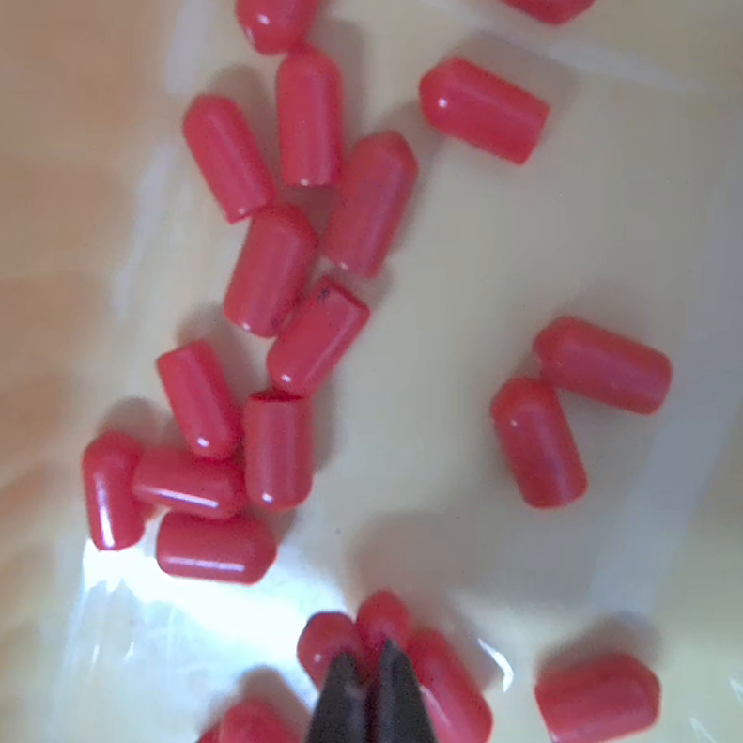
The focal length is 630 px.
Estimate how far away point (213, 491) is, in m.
0.105
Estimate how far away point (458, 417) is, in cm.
10.4
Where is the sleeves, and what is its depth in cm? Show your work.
Pixel: (273, 255)
Edges: (252, 332), (294, 205)
Apparent span = √((294 - 252)² + (332 - 205)²) = 134 px
Actual span ≈ 2.0 cm
Depth = focal length · actual span / apparent span = 630 · 2.0 / 134 = 9.4 cm
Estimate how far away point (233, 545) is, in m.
0.106
